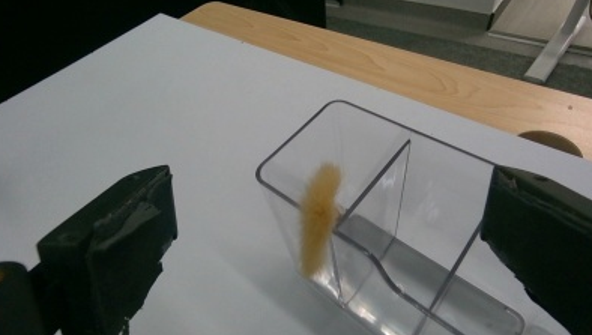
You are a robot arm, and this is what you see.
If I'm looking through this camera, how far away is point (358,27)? 65 in, roughly.
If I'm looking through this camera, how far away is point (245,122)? 13 in, roughly.
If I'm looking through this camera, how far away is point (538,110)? 12 in, roughly.
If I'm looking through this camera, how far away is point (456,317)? 7 in, roughly.
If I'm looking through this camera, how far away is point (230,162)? 11 in, roughly.
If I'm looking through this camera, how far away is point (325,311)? 8 in, roughly.
